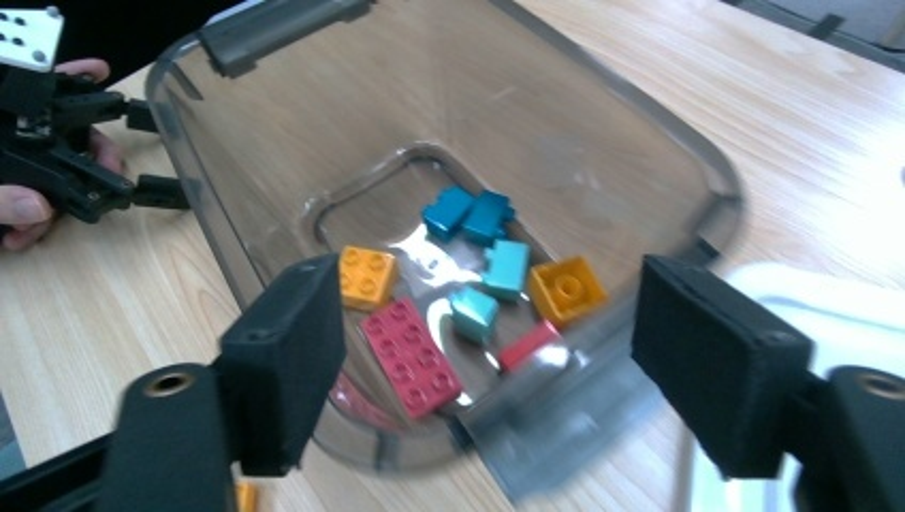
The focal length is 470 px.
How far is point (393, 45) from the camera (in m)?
0.287
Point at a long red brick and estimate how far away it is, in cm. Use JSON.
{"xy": [413, 355], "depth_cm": 25.1}
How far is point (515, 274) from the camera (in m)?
0.267
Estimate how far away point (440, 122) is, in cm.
33.9
